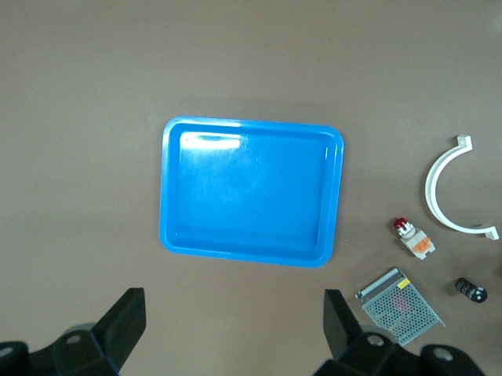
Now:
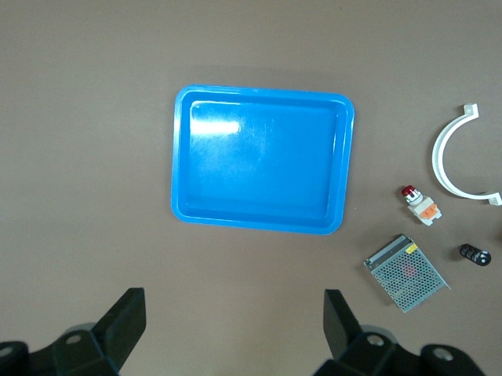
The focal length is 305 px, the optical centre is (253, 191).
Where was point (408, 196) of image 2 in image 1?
[400, 229]
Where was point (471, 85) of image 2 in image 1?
[464, 117]
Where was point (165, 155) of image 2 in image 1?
[154, 185]
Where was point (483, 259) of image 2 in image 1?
[479, 296]
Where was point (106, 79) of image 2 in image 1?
[96, 109]
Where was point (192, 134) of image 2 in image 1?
[181, 164]
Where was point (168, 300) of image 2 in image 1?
[156, 330]
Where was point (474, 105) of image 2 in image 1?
[468, 137]
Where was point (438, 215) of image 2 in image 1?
[432, 249]
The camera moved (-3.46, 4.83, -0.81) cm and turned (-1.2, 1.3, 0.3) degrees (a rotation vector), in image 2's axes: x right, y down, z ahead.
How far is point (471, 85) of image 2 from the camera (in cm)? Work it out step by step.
Same point in image 1: (464, 117)
Lens distortion: small
With the camera's turn undone = (464, 117) rotated by (1.2, -1.3, -0.3) degrees = (455, 110)
Disparity in y = 110 - 85 = 25 px
Pixels from centre = 110 - 191 = -81 px
Depth = (focal length × move down - pixels from centre × move ahead) / disparity = (305 × 4.83 - (-81) × (-0.81)) / 25 = (1473.15 - 65.61) / 25 = 1407.54 / 25 = 56.3 cm
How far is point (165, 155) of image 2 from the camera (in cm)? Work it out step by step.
Same point in image 1: (154, 185)
Lens distortion: small
With the camera's turn undone = (154, 185) rotated by (1.2, -1.3, -0.3) degrees = (146, 179)
Disparity in y = 179 - 155 = 24 px
Pixels from centre = 179 - 191 = -12 px
Depth = (focal length × move down - pixels from centre × move ahead) / disparity = (305 × 4.83 - (-12) × (-0.81)) / 24 = (1473.15 - 9.72) / 24 = 1463.43 / 24 = 61.0 cm
